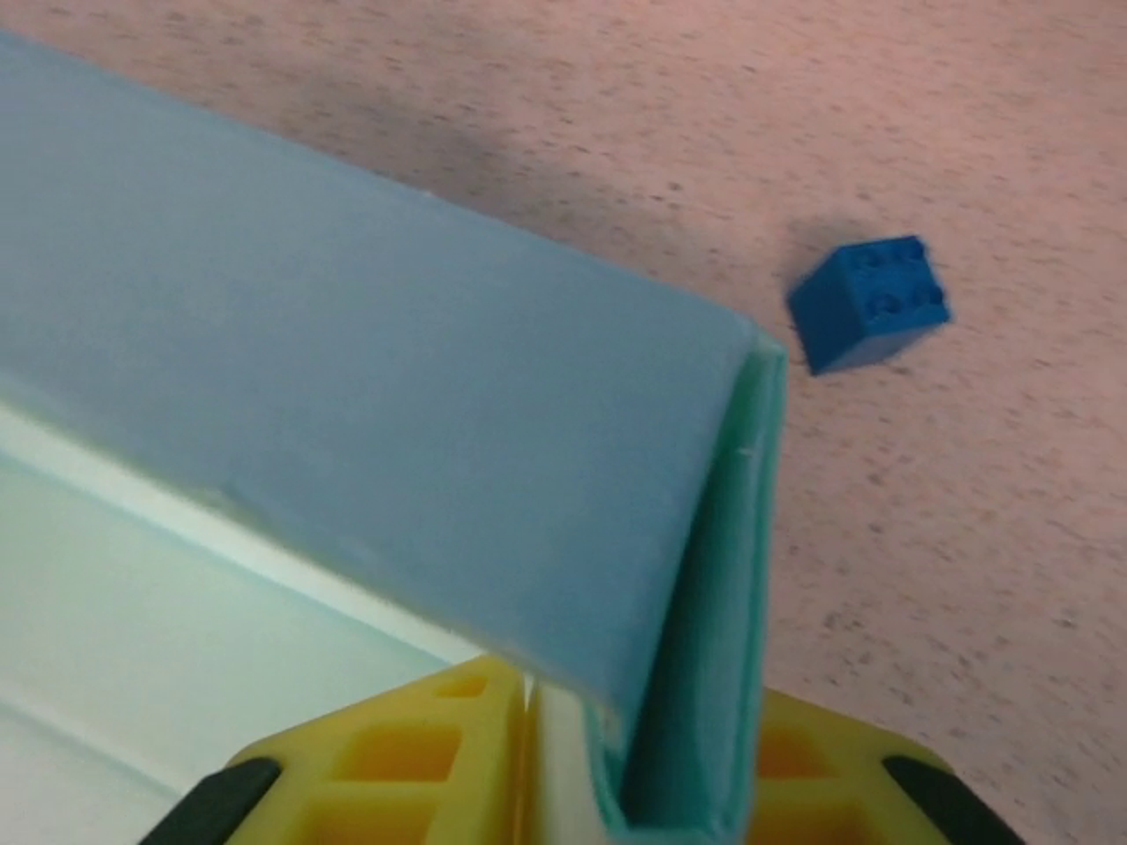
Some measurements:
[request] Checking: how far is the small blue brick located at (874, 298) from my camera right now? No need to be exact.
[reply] That's 8 inches.
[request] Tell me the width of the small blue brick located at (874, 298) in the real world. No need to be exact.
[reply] Probably around 2 inches.
